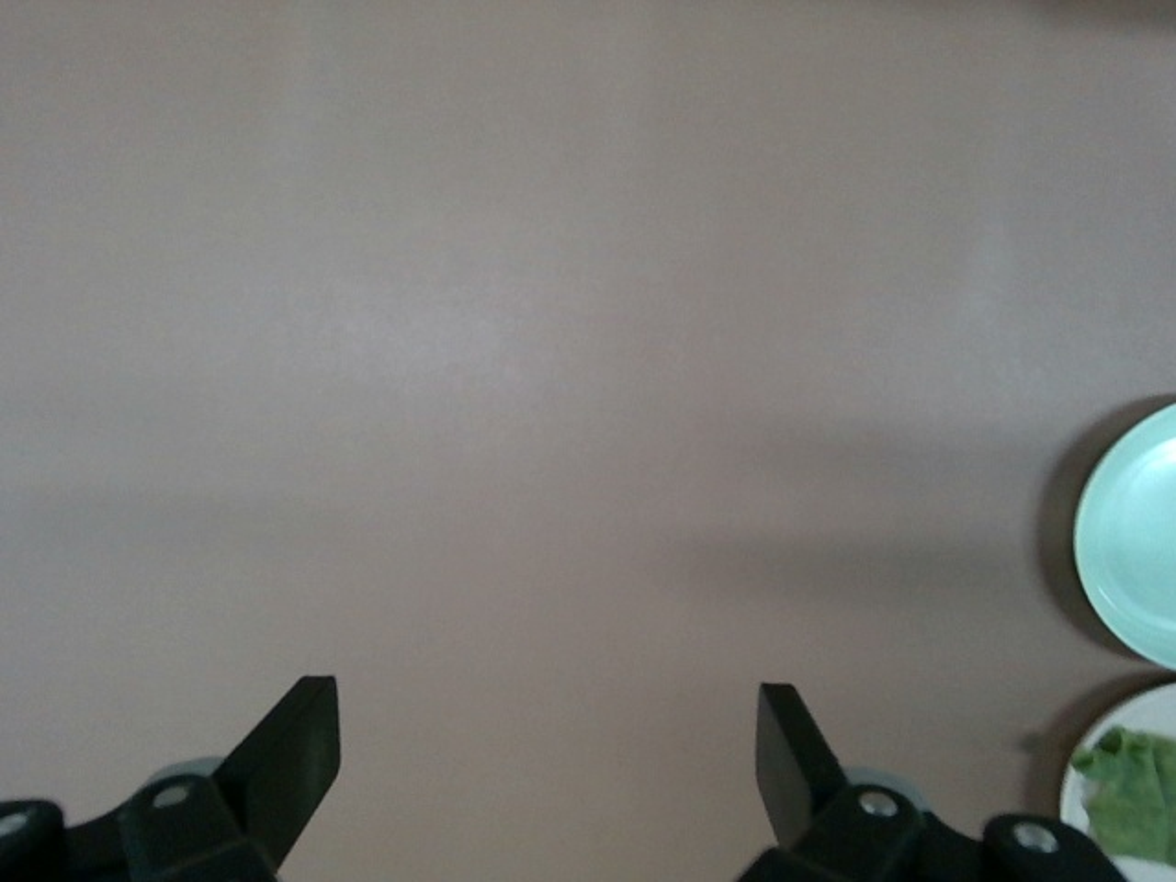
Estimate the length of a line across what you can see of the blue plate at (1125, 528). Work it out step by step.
Physical size ≈ 14.7 cm
Opposite edges: (1125, 434), (1125, 644)
Size in the image = 644 - 434 = 210 px
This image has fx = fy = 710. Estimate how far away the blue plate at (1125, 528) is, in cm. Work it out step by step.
Depth = focal length × physical size / size in the image = 710 × 14.7 / 210 = 49.7 cm
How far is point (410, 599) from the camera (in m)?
0.545
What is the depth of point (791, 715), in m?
0.133
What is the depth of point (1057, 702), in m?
0.519
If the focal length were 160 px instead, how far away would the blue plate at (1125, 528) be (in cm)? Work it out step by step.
Depth = focal length × physical size / size in the image = 160 × 14.7 / 210 = 11.2 cm
